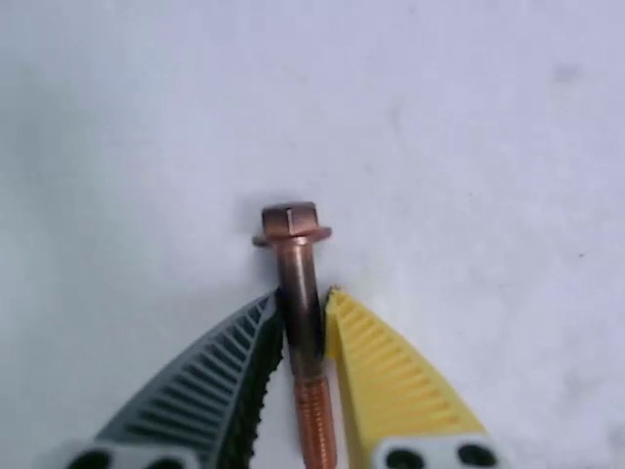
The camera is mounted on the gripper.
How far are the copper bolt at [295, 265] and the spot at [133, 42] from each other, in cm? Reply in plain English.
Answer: Measured in 3D, the distance from the copper bolt at [295, 265] to the spot at [133, 42] is 7.1 cm.
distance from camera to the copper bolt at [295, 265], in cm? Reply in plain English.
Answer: The distance from the camera to the copper bolt at [295, 265] is 10.6 cm.
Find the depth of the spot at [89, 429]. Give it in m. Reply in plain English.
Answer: The spot at [89, 429] is at a depth of 0.128 m.
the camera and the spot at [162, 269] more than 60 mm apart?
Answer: Yes.
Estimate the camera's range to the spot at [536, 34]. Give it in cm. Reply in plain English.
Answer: The distance from the camera to the spot at [536, 34] is 10.2 cm.
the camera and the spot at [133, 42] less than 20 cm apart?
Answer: Yes.
